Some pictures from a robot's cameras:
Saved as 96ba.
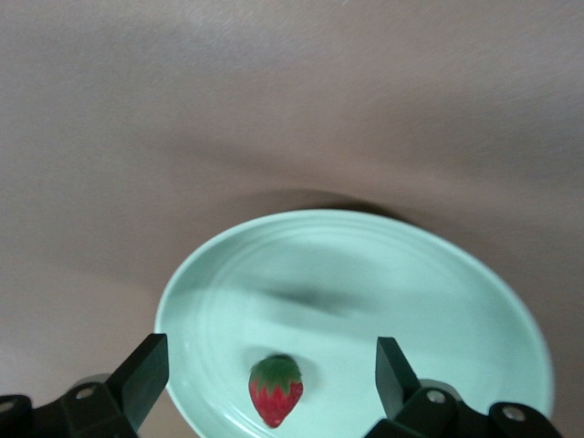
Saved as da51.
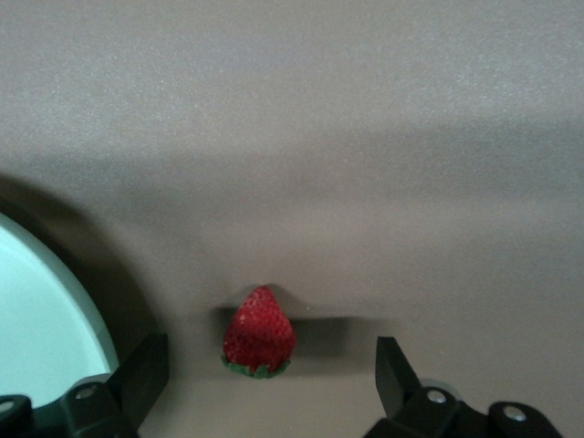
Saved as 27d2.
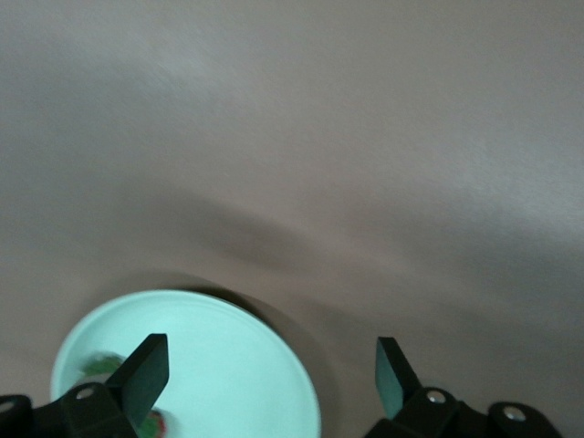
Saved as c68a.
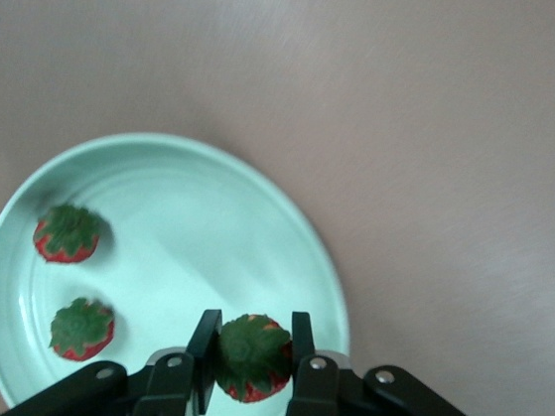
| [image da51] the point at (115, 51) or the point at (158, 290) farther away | the point at (158, 290) |
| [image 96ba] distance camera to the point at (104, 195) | 20.2cm |
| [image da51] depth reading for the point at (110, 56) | 14.2cm |
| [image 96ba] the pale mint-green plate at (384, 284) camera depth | 17.7cm |
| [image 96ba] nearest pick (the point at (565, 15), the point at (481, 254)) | the point at (565, 15) |
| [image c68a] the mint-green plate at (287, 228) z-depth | 19.2cm |
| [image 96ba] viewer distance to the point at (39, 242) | 22.8cm |
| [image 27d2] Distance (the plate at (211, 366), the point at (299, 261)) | 10.8cm |
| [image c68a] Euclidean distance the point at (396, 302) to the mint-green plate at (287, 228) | 7.0cm |
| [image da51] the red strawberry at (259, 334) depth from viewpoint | 14.6cm |
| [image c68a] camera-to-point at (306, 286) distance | 19.8cm |
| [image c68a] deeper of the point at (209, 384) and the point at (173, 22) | the point at (173, 22) |
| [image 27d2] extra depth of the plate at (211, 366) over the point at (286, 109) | 3.8cm |
